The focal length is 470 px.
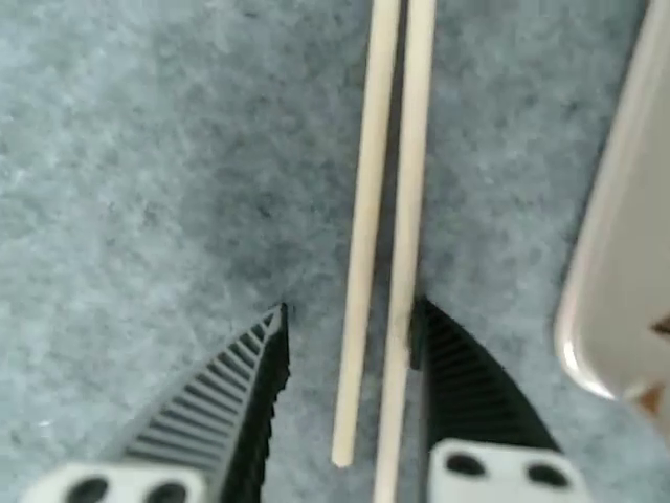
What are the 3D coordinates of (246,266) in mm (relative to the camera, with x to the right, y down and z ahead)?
(-23, 4, 123)

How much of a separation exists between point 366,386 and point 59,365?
85 millimetres

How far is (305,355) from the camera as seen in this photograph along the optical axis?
126 millimetres

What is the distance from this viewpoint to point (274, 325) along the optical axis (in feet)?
0.363

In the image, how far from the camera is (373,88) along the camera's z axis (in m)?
0.110

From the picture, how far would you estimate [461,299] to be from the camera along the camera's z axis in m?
0.121

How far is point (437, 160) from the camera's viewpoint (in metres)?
0.115

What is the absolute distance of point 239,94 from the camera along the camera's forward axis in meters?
0.115

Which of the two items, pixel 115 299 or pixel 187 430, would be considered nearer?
pixel 187 430

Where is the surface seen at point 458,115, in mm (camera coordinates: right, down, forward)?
(30, -32, 113)

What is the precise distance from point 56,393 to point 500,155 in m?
0.135

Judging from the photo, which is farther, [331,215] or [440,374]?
[331,215]

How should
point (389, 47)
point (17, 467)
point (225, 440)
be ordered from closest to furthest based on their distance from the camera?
1. point (225, 440)
2. point (389, 47)
3. point (17, 467)

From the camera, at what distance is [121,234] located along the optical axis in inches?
4.84

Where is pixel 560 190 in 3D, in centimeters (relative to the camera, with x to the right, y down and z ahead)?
(5.5, -1.5, 11.5)

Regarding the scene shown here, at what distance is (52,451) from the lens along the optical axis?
136 millimetres

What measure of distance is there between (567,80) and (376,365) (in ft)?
0.274

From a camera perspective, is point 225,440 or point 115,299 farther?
point 115,299

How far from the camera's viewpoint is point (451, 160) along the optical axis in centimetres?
11.5

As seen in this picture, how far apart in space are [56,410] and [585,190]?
0.152 meters

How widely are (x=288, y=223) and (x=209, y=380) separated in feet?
0.142

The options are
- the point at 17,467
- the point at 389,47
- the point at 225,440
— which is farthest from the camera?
the point at 17,467

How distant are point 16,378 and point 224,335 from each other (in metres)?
0.061
